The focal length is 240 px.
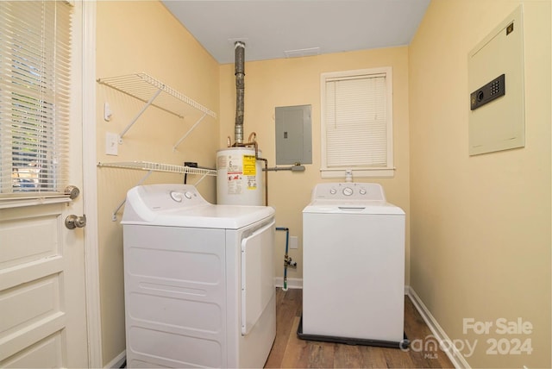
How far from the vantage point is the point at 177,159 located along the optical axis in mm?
1952

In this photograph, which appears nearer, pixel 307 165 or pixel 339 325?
pixel 339 325

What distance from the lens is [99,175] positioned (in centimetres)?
129

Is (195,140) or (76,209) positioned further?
(195,140)

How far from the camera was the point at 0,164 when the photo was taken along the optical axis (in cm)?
88

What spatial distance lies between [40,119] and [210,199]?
157cm

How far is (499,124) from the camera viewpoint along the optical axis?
3.36 feet

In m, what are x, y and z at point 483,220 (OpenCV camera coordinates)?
(1.01, 0.17, 1.15)

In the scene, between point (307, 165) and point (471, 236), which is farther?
point (307, 165)

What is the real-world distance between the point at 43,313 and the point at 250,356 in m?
0.95

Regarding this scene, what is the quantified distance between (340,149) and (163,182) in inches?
67.0

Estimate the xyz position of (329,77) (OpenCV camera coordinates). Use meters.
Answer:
(0.55, -1.12, 2.46)

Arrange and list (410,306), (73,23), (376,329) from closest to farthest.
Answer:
(73,23), (376,329), (410,306)

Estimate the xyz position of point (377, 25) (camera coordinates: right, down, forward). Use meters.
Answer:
(0.87, -1.37, 2.03)

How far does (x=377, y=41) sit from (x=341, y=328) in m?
2.49

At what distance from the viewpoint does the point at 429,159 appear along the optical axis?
5.99ft

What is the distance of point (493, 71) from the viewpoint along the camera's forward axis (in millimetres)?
1062

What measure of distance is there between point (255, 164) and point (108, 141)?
1218mm

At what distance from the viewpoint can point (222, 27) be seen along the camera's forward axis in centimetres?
206

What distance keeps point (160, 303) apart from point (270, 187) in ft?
5.27

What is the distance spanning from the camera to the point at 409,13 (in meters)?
1.89

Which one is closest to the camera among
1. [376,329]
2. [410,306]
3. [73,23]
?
[73,23]

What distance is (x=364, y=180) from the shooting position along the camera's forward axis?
240 centimetres
